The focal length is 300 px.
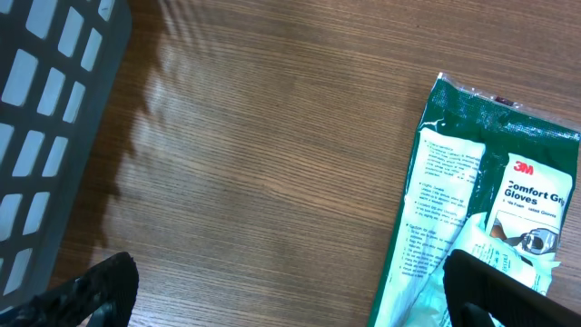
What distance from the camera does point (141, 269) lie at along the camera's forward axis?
0.763 ft

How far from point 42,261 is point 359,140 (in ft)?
0.843

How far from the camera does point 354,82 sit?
0.248 m

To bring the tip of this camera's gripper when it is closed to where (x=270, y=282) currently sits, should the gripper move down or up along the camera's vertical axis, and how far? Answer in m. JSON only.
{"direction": "down", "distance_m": 0.061}

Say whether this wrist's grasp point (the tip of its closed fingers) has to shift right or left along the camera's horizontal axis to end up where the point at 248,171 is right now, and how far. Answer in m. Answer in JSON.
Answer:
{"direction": "left", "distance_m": 0.034}

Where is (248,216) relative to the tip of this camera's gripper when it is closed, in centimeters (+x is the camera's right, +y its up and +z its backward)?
(-3.4, -0.8, -14.2)

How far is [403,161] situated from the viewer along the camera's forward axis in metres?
0.244

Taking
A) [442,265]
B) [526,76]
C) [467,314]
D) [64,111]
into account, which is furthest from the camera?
[526,76]

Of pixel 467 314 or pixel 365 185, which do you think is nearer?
pixel 467 314

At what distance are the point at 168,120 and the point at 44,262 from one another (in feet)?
0.457

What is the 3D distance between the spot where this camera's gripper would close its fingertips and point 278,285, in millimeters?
153

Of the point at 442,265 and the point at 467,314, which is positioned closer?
the point at 467,314

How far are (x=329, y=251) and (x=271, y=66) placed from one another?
0.522 feet

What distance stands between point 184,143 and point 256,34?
0.110 m

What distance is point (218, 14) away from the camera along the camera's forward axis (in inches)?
9.86

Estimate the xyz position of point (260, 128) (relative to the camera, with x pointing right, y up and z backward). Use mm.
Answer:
(-26, 29, -243)

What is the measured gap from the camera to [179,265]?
0.766 feet

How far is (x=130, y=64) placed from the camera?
0.245 metres

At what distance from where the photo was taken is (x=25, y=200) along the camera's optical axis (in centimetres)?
16.9

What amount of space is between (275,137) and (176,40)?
11.8cm

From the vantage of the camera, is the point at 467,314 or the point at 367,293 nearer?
the point at 467,314

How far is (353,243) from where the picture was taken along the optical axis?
0.238m

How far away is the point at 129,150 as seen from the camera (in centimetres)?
23.9

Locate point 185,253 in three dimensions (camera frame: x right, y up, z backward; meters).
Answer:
(-0.085, -0.071, -0.234)

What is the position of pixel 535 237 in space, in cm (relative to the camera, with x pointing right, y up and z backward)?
(19.0, -5.7, -22.8)

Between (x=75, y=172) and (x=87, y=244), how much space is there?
0.059m

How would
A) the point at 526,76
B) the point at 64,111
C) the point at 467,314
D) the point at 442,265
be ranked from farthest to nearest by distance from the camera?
the point at 526,76
the point at 442,265
the point at 64,111
the point at 467,314
